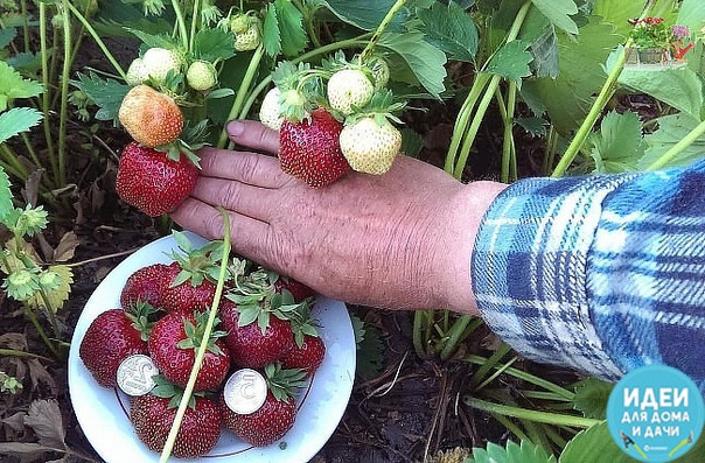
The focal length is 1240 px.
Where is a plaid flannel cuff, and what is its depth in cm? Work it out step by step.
Location: (543, 271)
Opposite edges: (538, 180), (548, 362)
Span in pixels = sqrt((548 - 538)^2 + (362 - 180)^2) = 182 px
True span ≈ 9.3 cm
Depth = focal length * true span / span in pixels = 1240 * 9.3 / 182 = 63.4 cm
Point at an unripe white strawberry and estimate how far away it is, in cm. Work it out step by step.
Location: (370, 145)
Opposite edges: (340, 139), (398, 151)
Span in pixels = sqrt((398 - 340)^2 + (151 - 139)^2) = 59 px
True span ≈ 3.2 cm
Depth = focal length * true span / span in pixels = 1240 * 3.2 / 59 = 67.3 cm
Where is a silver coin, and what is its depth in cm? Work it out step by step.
Location: (245, 391)
Opposite edges: (235, 412), (257, 371)
Span in pixels = sqrt((257 - 235)^2 + (412 - 371)^2) = 47 px
True span ≈ 2.6 cm
Depth = focal length * true span / span in pixels = 1240 * 2.6 / 47 = 68.6 cm
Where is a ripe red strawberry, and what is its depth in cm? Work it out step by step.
Location: (189, 432)
Opposite edges: (130, 414), (220, 433)
Span in pixels = sqrt((220 - 130)^2 + (433 - 414)^2) = 92 px
True span ≈ 5.1 cm
Depth = focal length * true span / span in pixels = 1240 * 5.1 / 92 = 68.7 cm
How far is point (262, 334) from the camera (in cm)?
68.9
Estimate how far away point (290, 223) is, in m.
0.713
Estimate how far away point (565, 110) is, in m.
0.809
